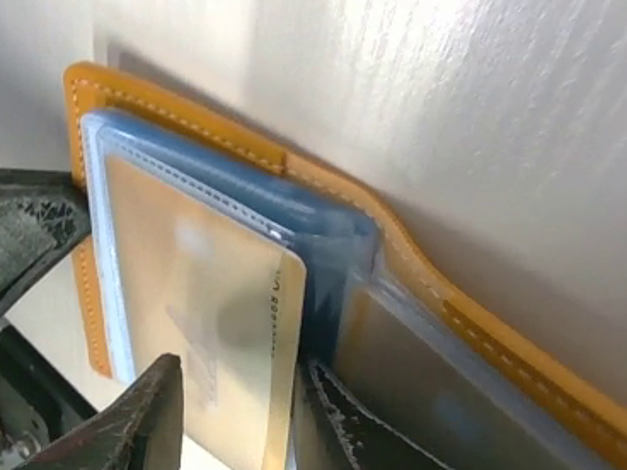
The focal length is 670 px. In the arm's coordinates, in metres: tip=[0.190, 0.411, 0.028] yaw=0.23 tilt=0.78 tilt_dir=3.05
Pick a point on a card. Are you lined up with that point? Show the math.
Card: at (212, 288)
Where the gripper would land if lowered vertically: (239, 366)
Gap right in the picture ≈ -0.007 m
Gap up in the picture ≈ 0.018 m
Picture right, in the arm's axes = (cos(yaw), sin(yaw)) = (cos(0.23), sin(0.23)) = (0.974, 0.228)
Picture up, in the arm's axes = (-sin(yaw), cos(yaw)) = (-0.228, 0.974)
Move = gap right · picture right + gap up · picture up = -0.007 · (0.974, 0.228) + 0.018 · (-0.228, 0.974) = (-0.011, 0.016) m
Target = tip + move = (0.190, 0.411) + (-0.011, 0.016) = (0.179, 0.427) m
Distance to move = √((-0.011)² + 0.016²) = 0.019 m
Lined up (within 0.02 m)? 0.019 < 0.02, so yes
